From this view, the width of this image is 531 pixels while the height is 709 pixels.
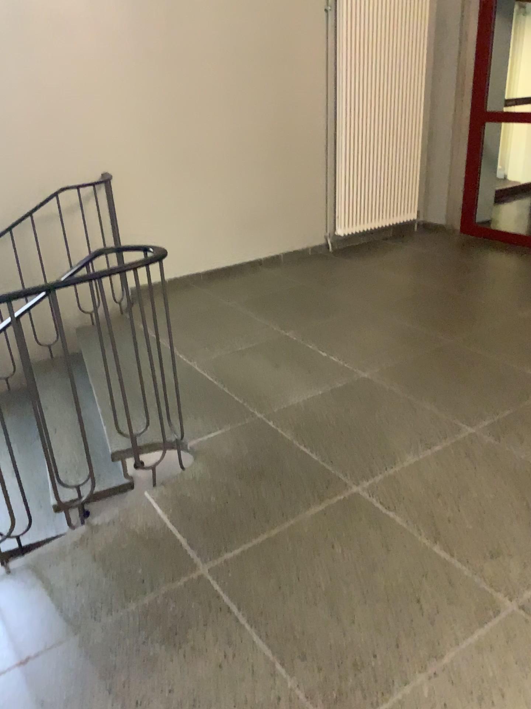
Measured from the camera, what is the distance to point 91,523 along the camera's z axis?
2266 mm

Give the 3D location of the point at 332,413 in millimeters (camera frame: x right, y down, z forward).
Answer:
(322, 314, 2797)

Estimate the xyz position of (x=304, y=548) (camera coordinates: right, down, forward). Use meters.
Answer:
(0.14, 0.69, 2.00)

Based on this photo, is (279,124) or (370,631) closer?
(370,631)

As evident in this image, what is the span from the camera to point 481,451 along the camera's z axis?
2465 mm

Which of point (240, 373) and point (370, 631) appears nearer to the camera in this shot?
point (370, 631)

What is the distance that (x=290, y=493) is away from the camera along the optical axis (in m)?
2.29

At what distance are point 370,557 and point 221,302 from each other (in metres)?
2.64

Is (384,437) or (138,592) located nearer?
(138,592)

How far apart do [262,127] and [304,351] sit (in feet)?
7.25

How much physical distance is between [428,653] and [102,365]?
4.85ft

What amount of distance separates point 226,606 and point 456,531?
2.74 feet

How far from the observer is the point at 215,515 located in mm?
2189

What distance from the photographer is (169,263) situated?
464 centimetres

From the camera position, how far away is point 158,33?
4.02 m

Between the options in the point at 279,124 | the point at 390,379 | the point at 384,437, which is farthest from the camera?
the point at 279,124

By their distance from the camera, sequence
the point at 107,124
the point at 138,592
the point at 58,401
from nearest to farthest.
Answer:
the point at 138,592 → the point at 58,401 → the point at 107,124

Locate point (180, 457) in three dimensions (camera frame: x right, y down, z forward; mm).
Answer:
(-375, 488, 2598)

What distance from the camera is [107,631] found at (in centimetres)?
174

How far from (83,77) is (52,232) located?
103 centimetres

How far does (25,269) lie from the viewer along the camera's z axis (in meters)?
3.86

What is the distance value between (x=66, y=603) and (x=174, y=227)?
3.19 meters

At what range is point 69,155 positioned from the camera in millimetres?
3949
